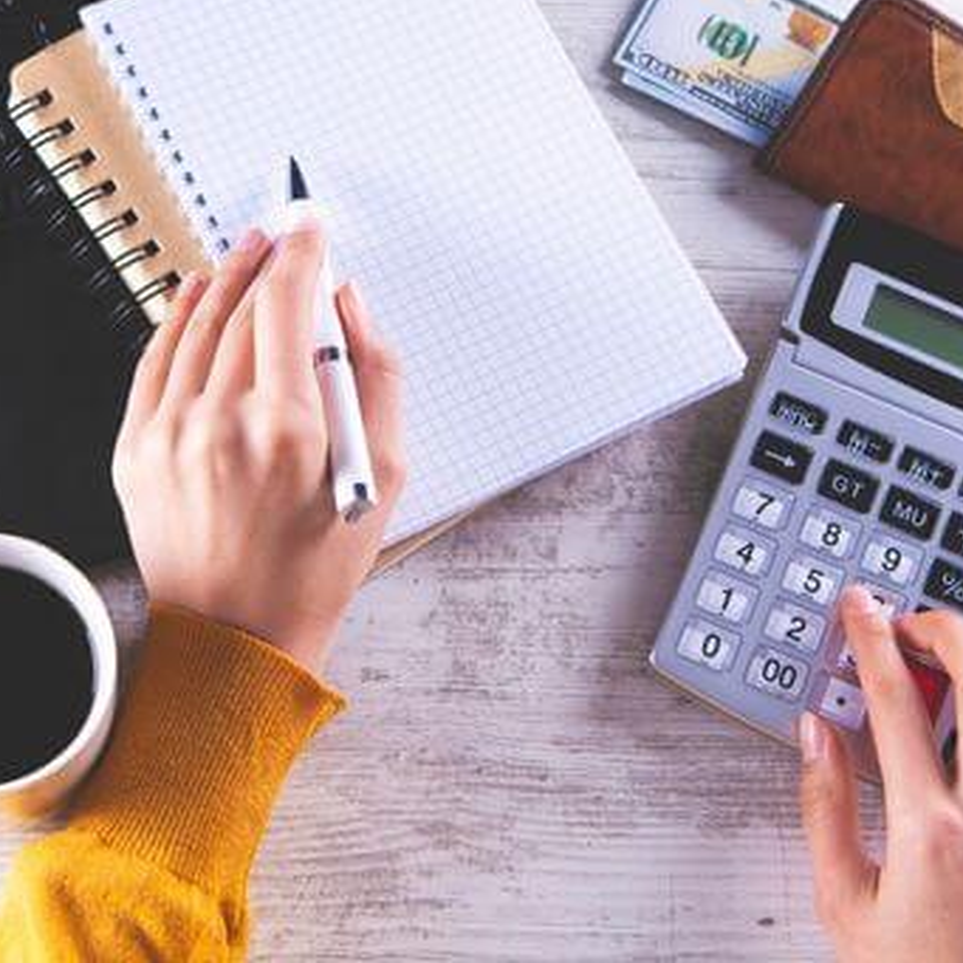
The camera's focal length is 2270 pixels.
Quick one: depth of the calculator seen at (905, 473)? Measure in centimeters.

82.8 cm

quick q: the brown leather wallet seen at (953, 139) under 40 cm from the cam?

no

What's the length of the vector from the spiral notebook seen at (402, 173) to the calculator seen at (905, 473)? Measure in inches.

8.4 in

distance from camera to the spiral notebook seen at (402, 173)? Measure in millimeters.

835 mm

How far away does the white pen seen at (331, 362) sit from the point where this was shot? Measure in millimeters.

775 mm

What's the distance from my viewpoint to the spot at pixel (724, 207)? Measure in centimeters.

88.7 cm

